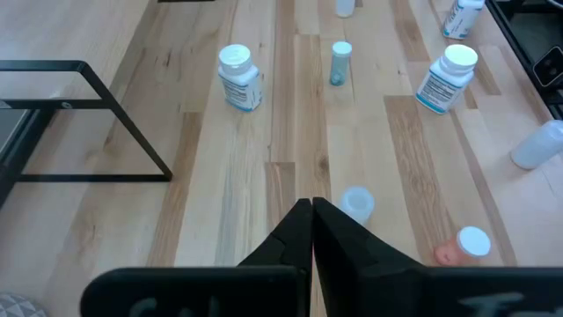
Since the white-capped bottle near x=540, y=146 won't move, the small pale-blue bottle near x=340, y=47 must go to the right in the image to meet it.
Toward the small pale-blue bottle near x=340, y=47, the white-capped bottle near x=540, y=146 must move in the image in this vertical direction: up.
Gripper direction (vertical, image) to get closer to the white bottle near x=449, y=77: up.
